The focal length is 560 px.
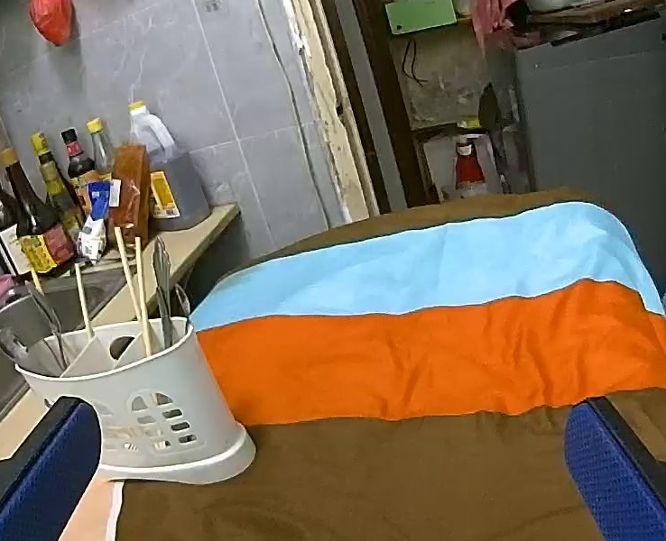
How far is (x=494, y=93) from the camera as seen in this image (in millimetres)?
1641

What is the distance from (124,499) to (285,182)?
28.26 inches

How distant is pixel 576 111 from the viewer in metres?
1.19

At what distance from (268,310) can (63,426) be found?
52.6 cm

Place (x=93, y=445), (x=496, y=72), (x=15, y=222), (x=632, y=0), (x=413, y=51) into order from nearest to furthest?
(x=93, y=445)
(x=15, y=222)
(x=632, y=0)
(x=496, y=72)
(x=413, y=51)

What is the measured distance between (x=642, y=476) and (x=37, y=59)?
1.25m

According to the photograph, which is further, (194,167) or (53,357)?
(194,167)

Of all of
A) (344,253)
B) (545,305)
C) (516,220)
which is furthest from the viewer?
(344,253)

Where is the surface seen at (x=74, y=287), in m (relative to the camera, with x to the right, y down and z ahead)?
(-0.473, 0.034, 0.940)

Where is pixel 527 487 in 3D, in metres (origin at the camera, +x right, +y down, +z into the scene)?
(0.129, 0.145, 0.334)

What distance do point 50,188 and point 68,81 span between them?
23.0 centimetres

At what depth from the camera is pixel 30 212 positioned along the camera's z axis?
0.95 m

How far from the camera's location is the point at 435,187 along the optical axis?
2.35 metres

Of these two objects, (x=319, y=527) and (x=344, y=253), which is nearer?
(x=319, y=527)

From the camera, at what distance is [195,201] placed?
1.02 meters

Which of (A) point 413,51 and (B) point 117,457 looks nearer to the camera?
(B) point 117,457

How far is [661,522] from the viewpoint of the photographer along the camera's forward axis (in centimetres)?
7.0

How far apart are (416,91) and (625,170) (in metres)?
1.06

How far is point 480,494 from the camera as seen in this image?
0.34m

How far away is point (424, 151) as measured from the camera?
2.28 meters

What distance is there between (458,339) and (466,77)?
1753mm

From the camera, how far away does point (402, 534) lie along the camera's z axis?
333 mm

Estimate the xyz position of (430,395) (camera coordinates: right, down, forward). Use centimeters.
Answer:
(8.2, 10.6, 45.5)
